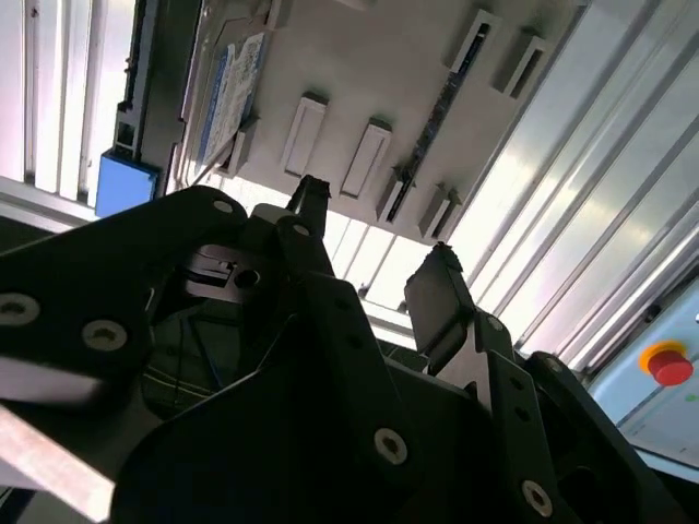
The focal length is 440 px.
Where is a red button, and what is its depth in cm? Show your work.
Location: (671, 370)
Opposite edges: (654, 378), (684, 358)
Size in pixels = √((684 − 654)² + (378 − 358)²) = 36 px
Real size ≈ 2.7 cm
Depth = focal length × real size / size in pixels = 440 × 2.7 / 36 = 33.0 cm
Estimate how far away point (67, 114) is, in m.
0.306
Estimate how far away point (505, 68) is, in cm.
27.2
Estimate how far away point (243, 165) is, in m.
0.302
